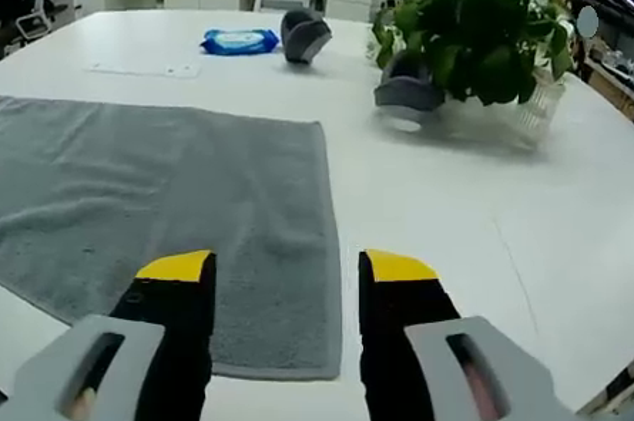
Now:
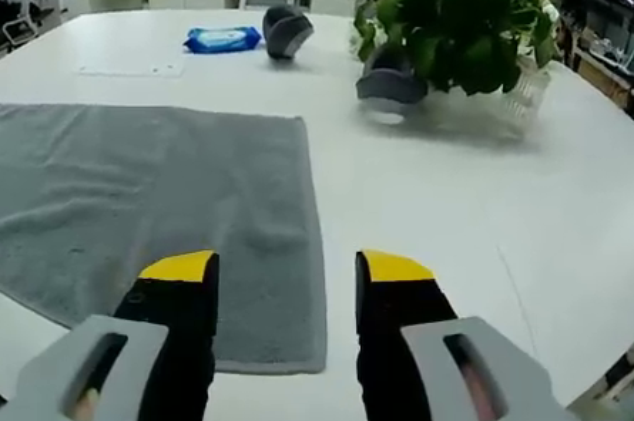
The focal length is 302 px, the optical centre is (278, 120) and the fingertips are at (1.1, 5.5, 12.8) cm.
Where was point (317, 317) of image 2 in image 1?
[333, 325]
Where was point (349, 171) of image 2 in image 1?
[366, 177]
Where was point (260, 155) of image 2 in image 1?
[274, 159]
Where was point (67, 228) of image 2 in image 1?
[79, 227]
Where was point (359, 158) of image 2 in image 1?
[376, 164]
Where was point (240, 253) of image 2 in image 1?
[256, 259]
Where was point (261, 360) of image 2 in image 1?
[275, 366]
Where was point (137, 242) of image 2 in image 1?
[151, 244]
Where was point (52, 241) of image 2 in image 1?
[63, 239]
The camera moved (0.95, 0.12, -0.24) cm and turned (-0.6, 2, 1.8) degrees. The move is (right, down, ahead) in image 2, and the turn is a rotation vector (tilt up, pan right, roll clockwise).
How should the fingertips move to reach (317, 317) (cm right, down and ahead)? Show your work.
In image 1: (333, 325)
Lens distortion: too large to triangulate
Depth by eye ≈ 19.7 cm
Right of the camera ≈ 3.1 cm
Down from the camera ≈ 15.4 cm
From the fingertips = (right, down, depth) - fingertips = (3.1, 15.4, 19.7) - (1.1, 5.5, 12.8) = (2.0, 9.9, 6.9) cm
Between the fingers? no
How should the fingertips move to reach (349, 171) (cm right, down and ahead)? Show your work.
In image 1: (366, 177)
Lens distortion: small
Without the rotation = (366, 177) rotated by (0.6, -2, -1.8) degrees = (356, 171)
Parallax in x = 356 - 349 = 7 px, too small to triangulate
Depth by eye ≈ 35.0 cm
Right of the camera ≈ 8.5 cm
Down from the camera ≈ 6.0 cm
From the fingertips = (right, down, depth) - fingertips = (8.5, 6.0, 35.0) - (1.1, 5.5, 12.8) = (7.4, 0.5, 22.2) cm
Between the fingers? no
